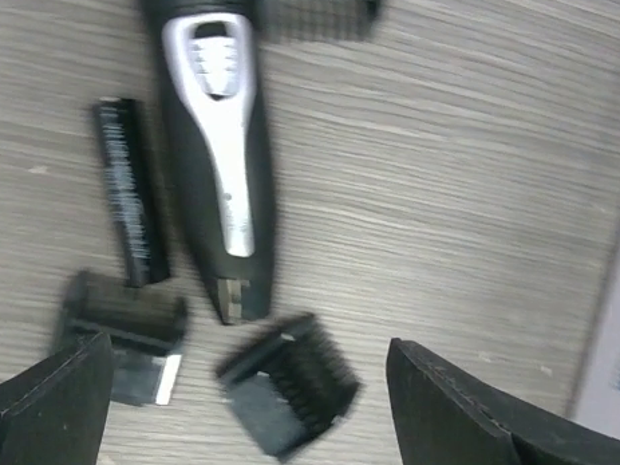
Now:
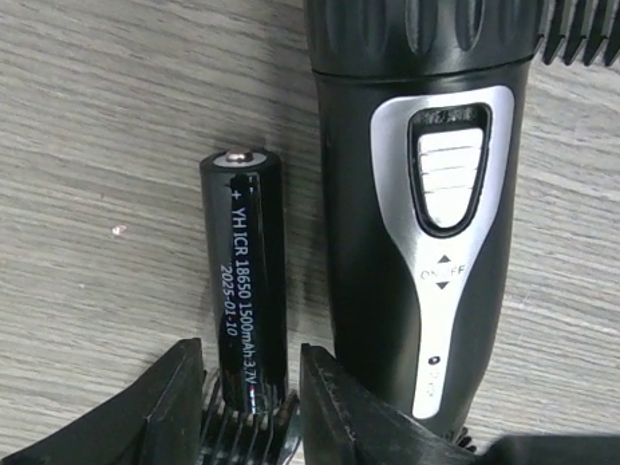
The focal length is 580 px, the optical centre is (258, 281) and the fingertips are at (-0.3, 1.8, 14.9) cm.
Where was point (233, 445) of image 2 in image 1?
[130, 329]
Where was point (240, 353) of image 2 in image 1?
[129, 234]
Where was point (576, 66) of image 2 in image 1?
[310, 43]
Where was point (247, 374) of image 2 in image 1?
[138, 250]
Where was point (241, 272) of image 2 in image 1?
[119, 170]
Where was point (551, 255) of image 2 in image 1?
[338, 169]
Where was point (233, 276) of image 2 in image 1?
[112, 174]
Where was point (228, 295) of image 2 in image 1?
[112, 189]
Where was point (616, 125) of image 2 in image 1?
[352, 78]
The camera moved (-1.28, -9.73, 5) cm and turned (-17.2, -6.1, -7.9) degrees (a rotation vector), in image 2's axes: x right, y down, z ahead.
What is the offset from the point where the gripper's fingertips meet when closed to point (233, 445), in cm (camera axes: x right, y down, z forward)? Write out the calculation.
Match in image 1: (130, 329)
Lens distortion: small
Without the rotation = (130, 329) rotated by (17.2, 6.1, 7.9) degrees = (198, 140)
Disparity in y = 140 − 445 = -305 px
Pixels from centre = 140 − 281 = -141 px
Depth = (focal length × move down − pixels from centre × move ahead) ÷ disparity = (580 × (-9.73) − (-141) × 5) ÷ (-305) = (-5643.4 − (-705)) ÷ (-305) = -4938.4 ÷ (-305) = 16.2 cm
Right of the camera = (x − centre x) × depth ÷ focal length = (233 − 258) × 16.2 ÷ 580 = -0.7 cm
Down from the camera = (y − centre y) × depth ÷ focal length = (445 − 281) × 16.2 ÷ 580 = 4.6 cm
Offset = (right, down, depth) − fingertips = (-0.7, 4.6, 16.2) − (-0.3, 1.8, 14.9) = (-0.4, 2.8, 1.3) cm
Between the fingers? no
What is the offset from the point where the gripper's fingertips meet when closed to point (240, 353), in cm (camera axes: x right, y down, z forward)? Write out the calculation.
Match in image 1: (129, 234)
Lens distortion: small
Without the rotation = (129, 234) rotated by (17.2, 6.1, 7.9) degrees = (206, 37)
Disparity in y = 37 − 353 = -316 px
Pixels from centre = 37 − 281 = -244 px
Depth = (focal length × move down − pixels from centre × move ahead) ÷ disparity = (580 × (-9.73) − (-244) × 5) ÷ (-316) = (-5643.4 − (-1220)) ÷ (-316) = -4423.4 ÷ (-316) = 14.0 cm
Right of the camera = (x − centre x) × depth ÷ focal length = (240 − 258) × 14.0 ÷ 580 = -0.4 cm
Down from the camera = (y − centre y) × depth ÷ focal length = (353 − 281) × 14.0 ÷ 580 = 1.7 cm
Offset = (right, down, depth) − fingertips = (-0.4, 1.7, 14.0) − (-0.3, 1.8, 14.9) = (-0.1, -0.1, -0.9) cm
Between the fingers? yes
